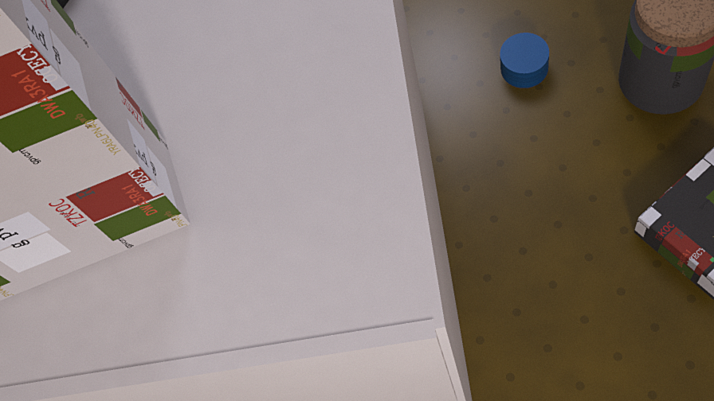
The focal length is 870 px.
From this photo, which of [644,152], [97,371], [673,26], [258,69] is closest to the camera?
[97,371]

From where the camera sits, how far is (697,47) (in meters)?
0.59

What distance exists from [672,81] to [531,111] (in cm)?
11.2

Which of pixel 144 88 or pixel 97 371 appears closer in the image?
pixel 97 371

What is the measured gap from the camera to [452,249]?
651mm

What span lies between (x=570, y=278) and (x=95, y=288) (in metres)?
0.39

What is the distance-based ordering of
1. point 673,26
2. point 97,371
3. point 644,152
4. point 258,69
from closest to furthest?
point 97,371
point 258,69
point 673,26
point 644,152

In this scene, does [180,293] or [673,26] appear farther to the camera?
[673,26]

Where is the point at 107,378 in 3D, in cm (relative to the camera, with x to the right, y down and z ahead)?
(-8.9, 6.4, 31.2)

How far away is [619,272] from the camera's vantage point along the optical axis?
0.62 m

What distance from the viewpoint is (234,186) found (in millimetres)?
336

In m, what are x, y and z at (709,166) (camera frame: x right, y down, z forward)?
(0.248, -0.024, 0.613)

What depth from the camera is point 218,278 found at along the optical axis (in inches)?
12.64

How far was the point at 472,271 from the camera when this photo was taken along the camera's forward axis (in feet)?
2.10

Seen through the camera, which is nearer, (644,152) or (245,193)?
(245,193)

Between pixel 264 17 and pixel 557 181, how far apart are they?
1.162 ft

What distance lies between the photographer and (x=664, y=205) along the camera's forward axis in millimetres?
606

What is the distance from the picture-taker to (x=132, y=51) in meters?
0.37

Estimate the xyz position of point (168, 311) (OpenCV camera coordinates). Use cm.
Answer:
(-6.9, 4.1, 31.9)

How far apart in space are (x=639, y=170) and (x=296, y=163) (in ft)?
1.29

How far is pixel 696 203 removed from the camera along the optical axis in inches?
23.75

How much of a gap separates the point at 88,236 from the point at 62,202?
1.07 inches

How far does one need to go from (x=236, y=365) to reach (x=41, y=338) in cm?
7.7
